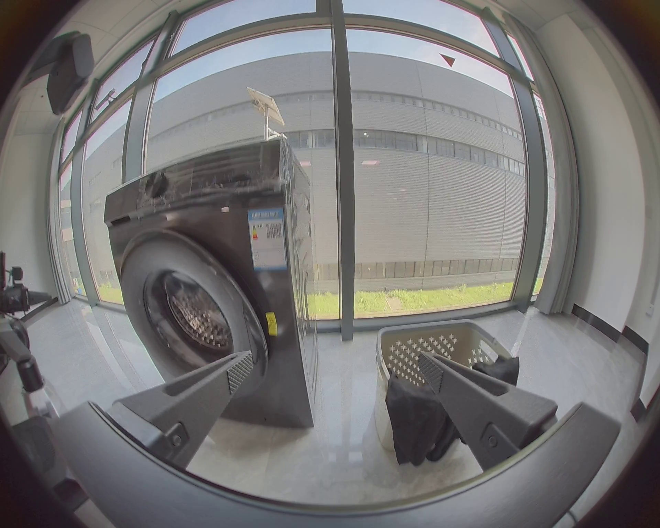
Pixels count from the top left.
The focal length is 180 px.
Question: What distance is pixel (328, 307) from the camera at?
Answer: Close to 106.8 centimeters.

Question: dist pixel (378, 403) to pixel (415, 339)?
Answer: I get 24.2 centimeters.

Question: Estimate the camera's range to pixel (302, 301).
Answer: Roughly 43.3 centimeters.

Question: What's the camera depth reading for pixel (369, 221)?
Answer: Roughly 95.1 centimeters from the viewpoint.

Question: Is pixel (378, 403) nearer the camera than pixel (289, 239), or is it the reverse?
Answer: pixel (289, 239)

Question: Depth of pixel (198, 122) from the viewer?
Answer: Somewhere near 75.1 centimeters.

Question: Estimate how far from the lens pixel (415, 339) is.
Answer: Pixel (415, 339) sits about 53.2 centimeters away.

